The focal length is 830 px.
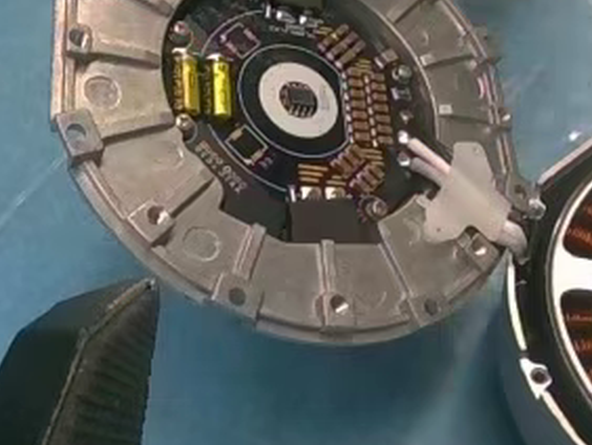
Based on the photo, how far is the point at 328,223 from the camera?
5.73 inches

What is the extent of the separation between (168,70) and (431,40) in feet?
0.180

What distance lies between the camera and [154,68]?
142 mm

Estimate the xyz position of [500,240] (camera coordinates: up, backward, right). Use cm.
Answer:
(-0.3, -15.0, 3.7)

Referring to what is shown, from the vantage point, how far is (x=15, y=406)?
73 mm

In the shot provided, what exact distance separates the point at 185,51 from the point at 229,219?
1.30 inches

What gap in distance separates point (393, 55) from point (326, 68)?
15 millimetres

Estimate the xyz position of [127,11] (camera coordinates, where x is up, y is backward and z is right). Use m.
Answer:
(0.036, -0.141, -0.029)

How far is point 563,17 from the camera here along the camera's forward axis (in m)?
0.245

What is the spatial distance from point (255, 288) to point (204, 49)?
0.154ft

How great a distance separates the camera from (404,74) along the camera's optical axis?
16.5 cm

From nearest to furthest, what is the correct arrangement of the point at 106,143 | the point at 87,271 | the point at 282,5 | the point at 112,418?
the point at 112,418
the point at 106,143
the point at 282,5
the point at 87,271

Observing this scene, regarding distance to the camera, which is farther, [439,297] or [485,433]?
[485,433]

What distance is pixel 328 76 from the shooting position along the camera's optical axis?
160 mm

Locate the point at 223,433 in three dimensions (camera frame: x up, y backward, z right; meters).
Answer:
(-0.047, -0.182, -0.016)

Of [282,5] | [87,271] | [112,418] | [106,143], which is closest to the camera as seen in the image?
[112,418]

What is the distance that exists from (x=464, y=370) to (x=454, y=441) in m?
0.016

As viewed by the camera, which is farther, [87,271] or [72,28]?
[87,271]

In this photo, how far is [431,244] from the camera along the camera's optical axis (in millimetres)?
148

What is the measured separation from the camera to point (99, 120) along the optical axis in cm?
13.3

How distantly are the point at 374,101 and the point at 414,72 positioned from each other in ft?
0.035

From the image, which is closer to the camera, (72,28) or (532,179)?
(72,28)

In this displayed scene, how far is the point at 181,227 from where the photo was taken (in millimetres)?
132
